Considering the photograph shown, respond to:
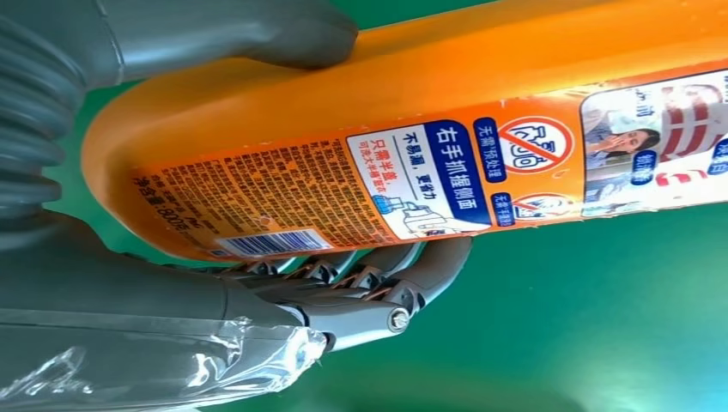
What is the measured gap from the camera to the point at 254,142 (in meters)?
0.114

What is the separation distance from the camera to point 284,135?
0.366 feet

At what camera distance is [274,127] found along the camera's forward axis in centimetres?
11.1

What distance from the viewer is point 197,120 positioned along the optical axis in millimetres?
114

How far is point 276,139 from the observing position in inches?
4.43

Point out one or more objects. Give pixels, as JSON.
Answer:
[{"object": "bottle", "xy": [446, 112]}]
